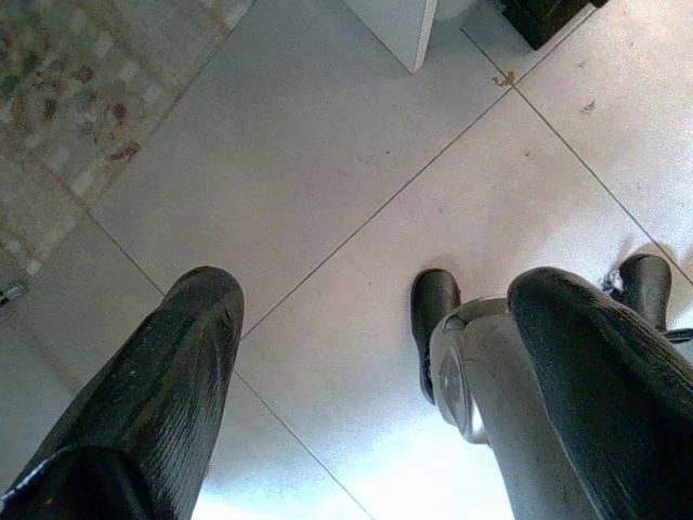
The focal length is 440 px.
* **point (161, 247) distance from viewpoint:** 26.6 in
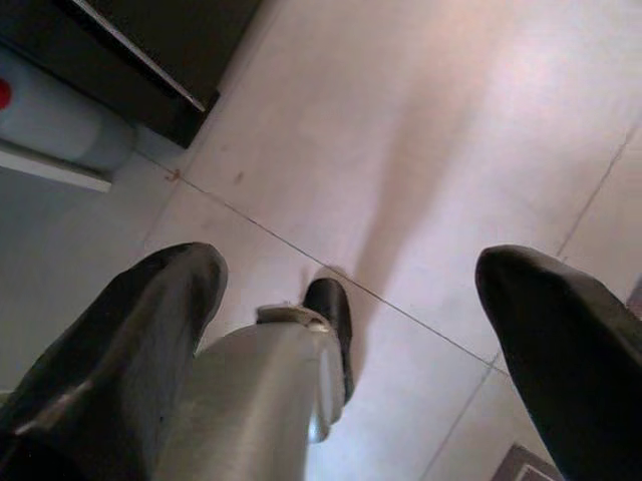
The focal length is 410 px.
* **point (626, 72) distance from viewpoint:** 22.9 in
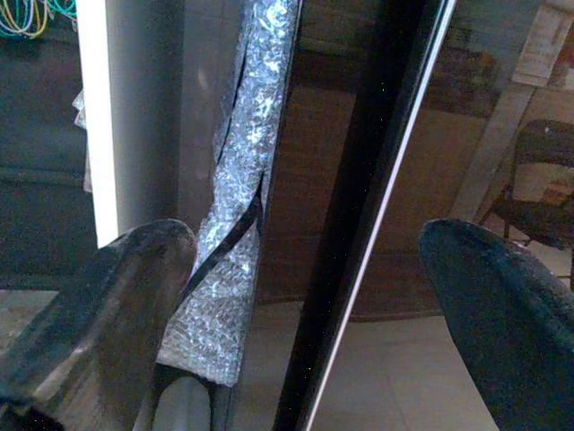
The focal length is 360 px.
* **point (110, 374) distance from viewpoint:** 2.4 in
